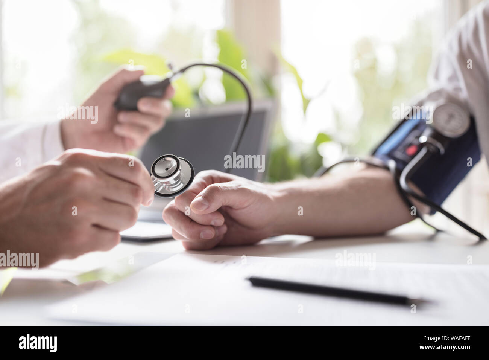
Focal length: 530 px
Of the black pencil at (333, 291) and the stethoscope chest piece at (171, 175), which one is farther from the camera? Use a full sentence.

When the stethoscope chest piece at (171, 175) and the black pencil at (333, 291) are compared by camera distance, the farther is the stethoscope chest piece.

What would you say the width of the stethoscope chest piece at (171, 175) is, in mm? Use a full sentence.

From the image, the width of the stethoscope chest piece at (171, 175) is estimated at 43 mm.

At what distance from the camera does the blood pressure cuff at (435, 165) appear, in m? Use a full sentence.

The distance between the lens and the blood pressure cuff at (435, 165) is 0.714 m.

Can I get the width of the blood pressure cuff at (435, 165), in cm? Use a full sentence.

The estimated width of the blood pressure cuff at (435, 165) is 12.7 cm.

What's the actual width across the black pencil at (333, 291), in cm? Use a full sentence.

Side to side, the width of the black pencil at (333, 291) is about 0.7 cm.

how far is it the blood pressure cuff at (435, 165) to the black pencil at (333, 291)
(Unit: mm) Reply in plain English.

Straight-line distance, the blood pressure cuff at (435, 165) to the black pencil at (333, 291): 357 mm.

